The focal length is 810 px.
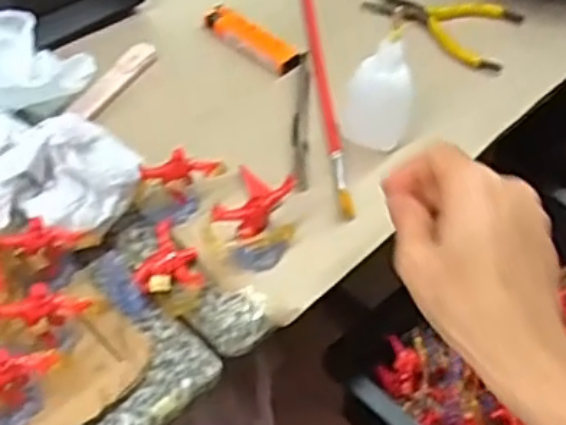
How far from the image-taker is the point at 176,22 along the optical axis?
63.9cm

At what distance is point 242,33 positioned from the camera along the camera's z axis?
607 millimetres

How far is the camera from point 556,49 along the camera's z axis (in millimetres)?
655

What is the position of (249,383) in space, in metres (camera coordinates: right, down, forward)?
(-0.050, 0.257, 1.213)

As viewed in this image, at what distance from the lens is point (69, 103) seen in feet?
1.784

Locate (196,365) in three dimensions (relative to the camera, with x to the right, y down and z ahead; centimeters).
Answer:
(-4.8, 8.4, 44.6)

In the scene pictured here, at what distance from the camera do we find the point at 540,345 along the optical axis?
340 millimetres

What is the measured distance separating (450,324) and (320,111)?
0.844 ft

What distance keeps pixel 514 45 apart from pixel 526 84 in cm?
4.2

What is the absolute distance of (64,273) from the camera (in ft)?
1.522

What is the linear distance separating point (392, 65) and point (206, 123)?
0.173m

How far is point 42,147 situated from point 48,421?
0.146 metres

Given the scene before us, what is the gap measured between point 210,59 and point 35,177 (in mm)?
216

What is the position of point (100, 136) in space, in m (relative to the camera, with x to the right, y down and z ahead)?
(-0.104, -0.043, 0.460)

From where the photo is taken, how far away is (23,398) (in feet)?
1.332

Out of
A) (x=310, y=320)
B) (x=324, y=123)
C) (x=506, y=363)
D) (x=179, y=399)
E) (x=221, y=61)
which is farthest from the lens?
(x=310, y=320)

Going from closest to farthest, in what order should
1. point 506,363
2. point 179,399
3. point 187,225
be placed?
1. point 506,363
2. point 179,399
3. point 187,225

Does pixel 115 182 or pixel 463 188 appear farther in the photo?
pixel 115 182

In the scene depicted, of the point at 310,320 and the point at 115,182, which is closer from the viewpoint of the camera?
the point at 115,182

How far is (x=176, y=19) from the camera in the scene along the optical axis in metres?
0.639

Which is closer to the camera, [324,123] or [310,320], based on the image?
[324,123]

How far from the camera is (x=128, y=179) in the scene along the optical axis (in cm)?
46.4

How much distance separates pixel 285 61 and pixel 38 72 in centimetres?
17.9
